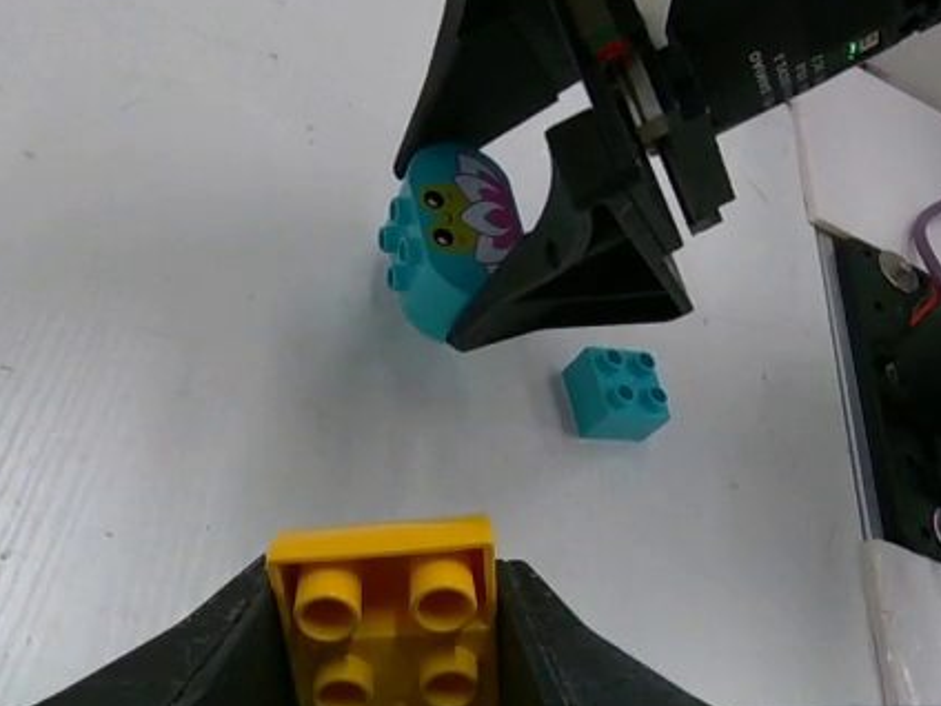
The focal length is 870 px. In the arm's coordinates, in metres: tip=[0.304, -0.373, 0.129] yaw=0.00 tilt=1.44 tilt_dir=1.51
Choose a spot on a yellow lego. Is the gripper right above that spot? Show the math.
Yellow lego: at (387, 607)
Going straight down, the gripper lands at: (391, 575)
Error right in the image ≈ -0.004 m
Error up in the image ≈ -0.011 m
Image right, in the arm's axes = (cos(yaw), sin(yaw)) = (cos(0.00), sin(0.00)) = (1.000, 0.000)
Image up, in the arm's axes = (-sin(yaw), cos(yaw)) = (0.000, 1.000)
Move = error right × image right + error up × image up = -0.004 × (1.000, 0.000) + (-0.011) × (0.000, 1.000) = (-0.004, -0.011) m
New position = tip + move = (0.304, -0.373) + (-0.004, -0.011) = (0.300, -0.384) m
Length of the move = √((-0.004)² + (-0.011)²) = 0.012 m
Lined up (within 0.02 m)? 0.012 < 0.02, so yes
